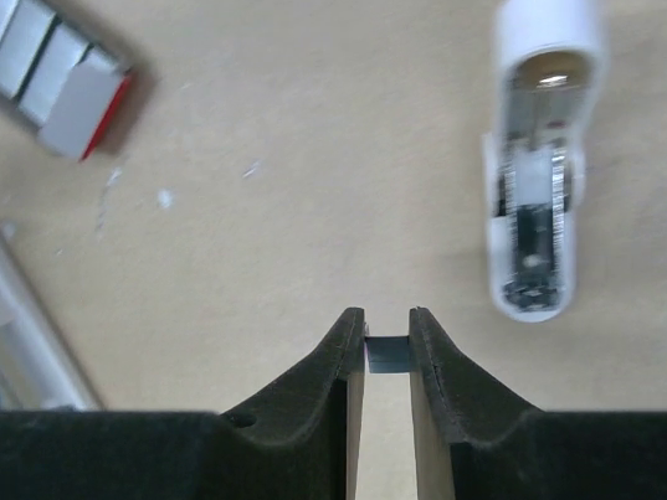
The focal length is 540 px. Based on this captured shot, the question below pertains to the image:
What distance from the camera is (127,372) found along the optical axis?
23.5 centimetres

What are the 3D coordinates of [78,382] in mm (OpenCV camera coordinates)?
(-106, 56, 236)

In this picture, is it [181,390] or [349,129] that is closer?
[349,129]

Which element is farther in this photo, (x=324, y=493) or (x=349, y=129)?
(x=349, y=129)

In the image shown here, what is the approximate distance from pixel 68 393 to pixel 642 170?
0.236 m

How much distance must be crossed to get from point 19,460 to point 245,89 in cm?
17.2

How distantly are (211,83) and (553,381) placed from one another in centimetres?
16.3

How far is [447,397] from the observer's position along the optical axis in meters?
0.083

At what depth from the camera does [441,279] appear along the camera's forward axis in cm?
19.1

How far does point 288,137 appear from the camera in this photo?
0.631 ft

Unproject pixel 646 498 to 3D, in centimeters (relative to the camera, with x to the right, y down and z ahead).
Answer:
(1.8, 1.4, 2.9)

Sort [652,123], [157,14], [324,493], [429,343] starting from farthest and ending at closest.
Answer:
[157,14] → [652,123] → [429,343] → [324,493]

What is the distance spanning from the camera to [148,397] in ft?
0.774

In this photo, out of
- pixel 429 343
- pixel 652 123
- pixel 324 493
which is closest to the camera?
pixel 324 493

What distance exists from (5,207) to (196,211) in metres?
0.081

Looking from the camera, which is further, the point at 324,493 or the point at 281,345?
the point at 281,345

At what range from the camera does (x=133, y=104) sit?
20.4cm

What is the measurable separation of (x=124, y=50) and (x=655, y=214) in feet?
0.626

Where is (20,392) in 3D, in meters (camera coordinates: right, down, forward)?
(-0.121, 0.056, 0.221)

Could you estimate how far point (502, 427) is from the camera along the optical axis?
7.0cm

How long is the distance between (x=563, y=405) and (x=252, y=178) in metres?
0.142

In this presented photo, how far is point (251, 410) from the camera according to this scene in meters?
0.081

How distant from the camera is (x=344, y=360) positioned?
10.5 centimetres
